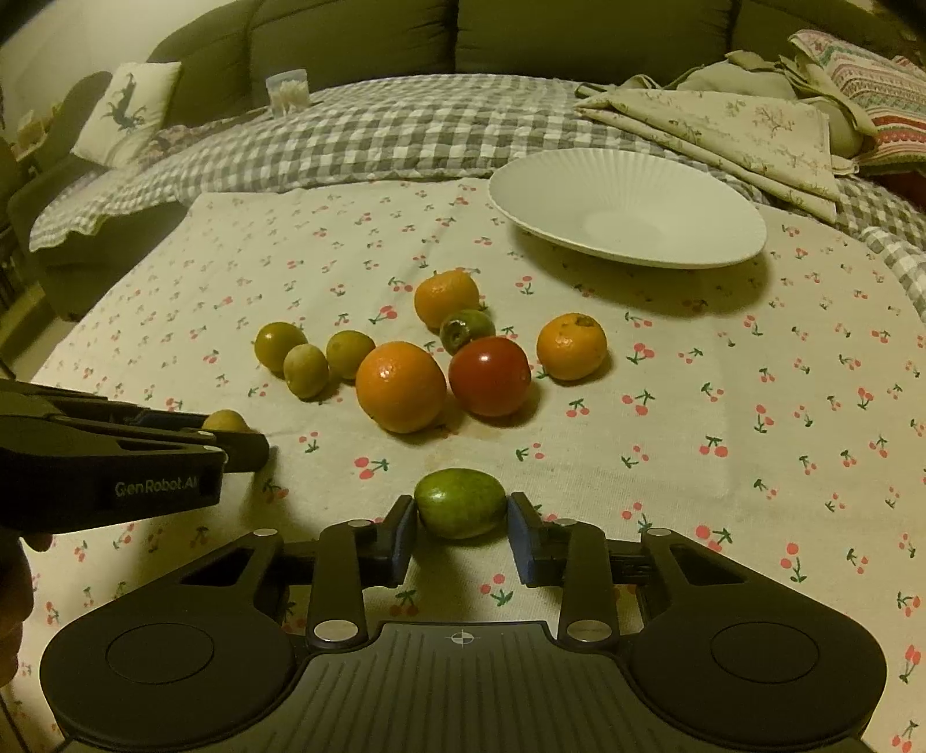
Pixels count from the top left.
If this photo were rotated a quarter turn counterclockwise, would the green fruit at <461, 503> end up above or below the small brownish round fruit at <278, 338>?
Above.
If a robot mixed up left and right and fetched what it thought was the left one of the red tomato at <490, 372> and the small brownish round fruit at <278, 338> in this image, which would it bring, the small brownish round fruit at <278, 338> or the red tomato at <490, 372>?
The red tomato.
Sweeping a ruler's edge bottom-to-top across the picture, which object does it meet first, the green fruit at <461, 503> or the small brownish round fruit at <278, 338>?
The green fruit.
